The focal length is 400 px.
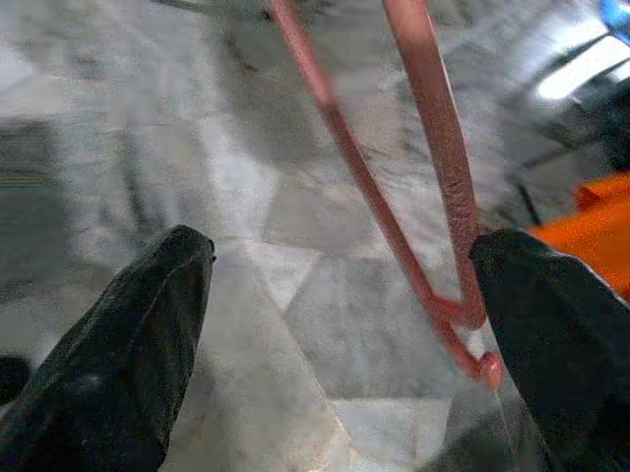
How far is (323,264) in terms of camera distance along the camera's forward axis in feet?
2.86

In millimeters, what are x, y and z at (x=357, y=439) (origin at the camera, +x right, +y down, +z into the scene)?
(86, 415, 794)

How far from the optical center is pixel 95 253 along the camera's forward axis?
0.69 meters

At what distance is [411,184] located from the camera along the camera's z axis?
3.508 feet

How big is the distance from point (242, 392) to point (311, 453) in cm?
17.7

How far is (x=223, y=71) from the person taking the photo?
0.90m

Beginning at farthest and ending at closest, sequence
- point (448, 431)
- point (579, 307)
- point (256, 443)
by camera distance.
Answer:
1. point (448, 431)
2. point (256, 443)
3. point (579, 307)

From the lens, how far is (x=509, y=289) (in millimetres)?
84

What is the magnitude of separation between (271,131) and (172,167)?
24.0 cm

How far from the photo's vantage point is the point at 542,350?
0.07m

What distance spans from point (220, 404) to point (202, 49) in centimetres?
73.8

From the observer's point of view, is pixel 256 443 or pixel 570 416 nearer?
pixel 570 416

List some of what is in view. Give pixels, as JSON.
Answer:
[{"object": "hanger", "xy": [448, 305]}]

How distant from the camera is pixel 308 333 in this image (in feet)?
2.66

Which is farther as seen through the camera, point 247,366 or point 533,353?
point 247,366

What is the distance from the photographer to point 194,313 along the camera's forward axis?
0.294 feet

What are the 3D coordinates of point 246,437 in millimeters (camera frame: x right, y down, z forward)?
(-121, 365, 705)

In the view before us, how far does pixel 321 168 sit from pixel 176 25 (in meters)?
0.45
